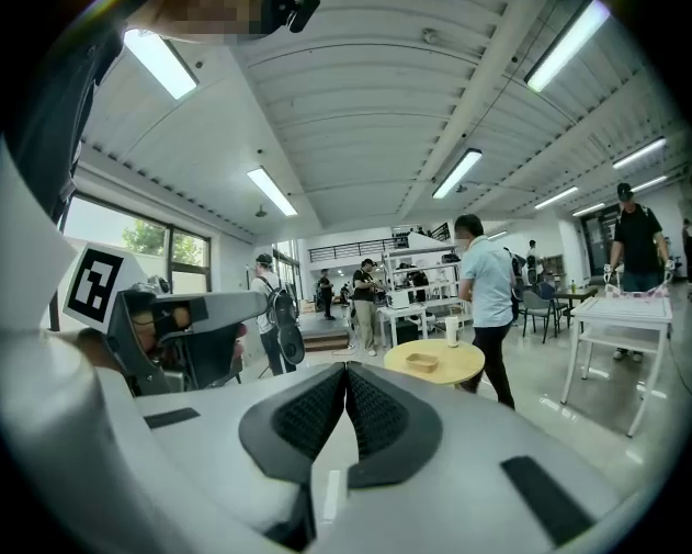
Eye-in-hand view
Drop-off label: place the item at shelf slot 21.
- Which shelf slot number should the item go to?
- Slot 21
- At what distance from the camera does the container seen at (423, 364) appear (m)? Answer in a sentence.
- The range from the camera to the container seen at (423, 364) is 0.77 meters.
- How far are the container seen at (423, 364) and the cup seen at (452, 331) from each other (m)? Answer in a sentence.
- The estimated distance from the cup seen at (452, 331) to the container seen at (423, 364) is 0.34 meters.
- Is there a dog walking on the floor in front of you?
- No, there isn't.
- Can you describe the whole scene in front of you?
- You are in a bright indoor space with a white ribbed ceiling, long ceiling lights and windows on the left. Several people are standing or walking around among tables, chairs and shelves. Your gripper's dark fingertips are in the foreground, with a round yellow table beyond them.
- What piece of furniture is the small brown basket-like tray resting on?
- The round yellow table
